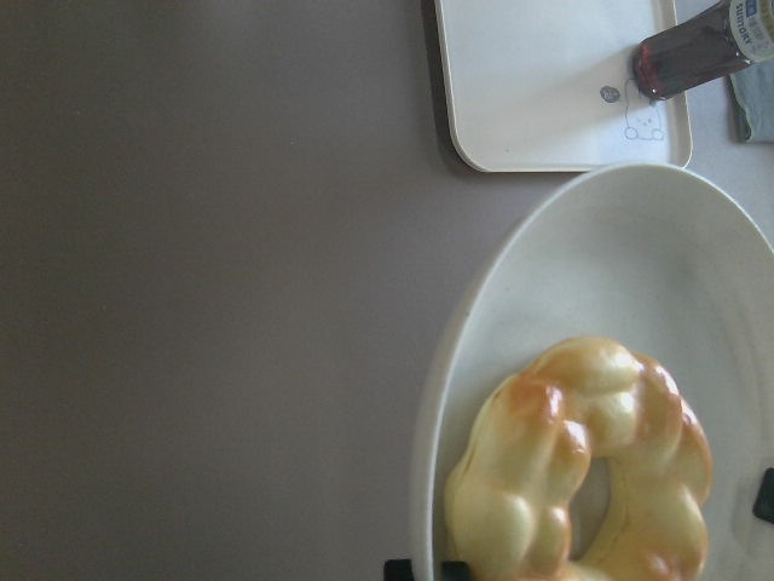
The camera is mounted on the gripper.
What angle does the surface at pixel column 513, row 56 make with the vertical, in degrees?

90

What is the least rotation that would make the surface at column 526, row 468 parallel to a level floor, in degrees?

24

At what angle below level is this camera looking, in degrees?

61

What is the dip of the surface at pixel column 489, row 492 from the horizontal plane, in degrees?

37

